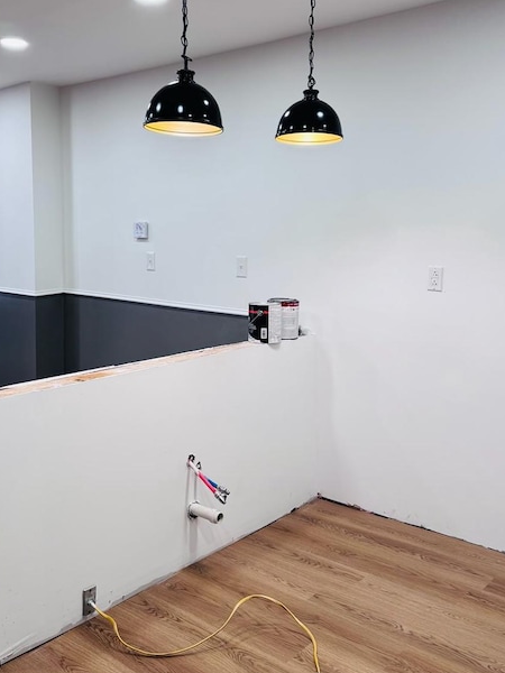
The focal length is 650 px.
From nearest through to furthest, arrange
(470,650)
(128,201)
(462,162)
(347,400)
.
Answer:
(470,650) < (462,162) < (347,400) < (128,201)

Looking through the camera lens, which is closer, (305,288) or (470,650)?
(470,650)

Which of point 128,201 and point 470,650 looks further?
point 128,201

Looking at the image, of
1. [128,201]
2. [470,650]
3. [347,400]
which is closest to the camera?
[470,650]

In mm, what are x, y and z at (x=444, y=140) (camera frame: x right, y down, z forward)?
(882, -900, 2990)

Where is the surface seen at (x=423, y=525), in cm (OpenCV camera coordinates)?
(83, 91, 330)

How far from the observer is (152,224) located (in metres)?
4.19

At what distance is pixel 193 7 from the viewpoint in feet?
9.63

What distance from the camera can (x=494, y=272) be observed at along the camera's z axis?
2928mm

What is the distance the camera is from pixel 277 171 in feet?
11.7

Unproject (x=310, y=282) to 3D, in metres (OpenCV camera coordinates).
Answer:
(0.31, -0.30, 3.53)

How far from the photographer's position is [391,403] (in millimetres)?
3326

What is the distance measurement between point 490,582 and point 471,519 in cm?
37

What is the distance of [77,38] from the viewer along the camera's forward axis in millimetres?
3405

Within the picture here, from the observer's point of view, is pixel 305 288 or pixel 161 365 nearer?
pixel 161 365

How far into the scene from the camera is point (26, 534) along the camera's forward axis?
7.13ft

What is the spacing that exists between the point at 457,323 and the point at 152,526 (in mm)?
1623

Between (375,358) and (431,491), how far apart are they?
684mm

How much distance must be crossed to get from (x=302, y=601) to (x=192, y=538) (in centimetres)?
53

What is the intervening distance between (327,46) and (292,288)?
128 cm

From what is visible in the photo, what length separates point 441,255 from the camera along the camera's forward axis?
3065mm

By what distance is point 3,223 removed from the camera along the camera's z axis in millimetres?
4830

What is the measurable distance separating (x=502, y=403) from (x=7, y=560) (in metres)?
2.13
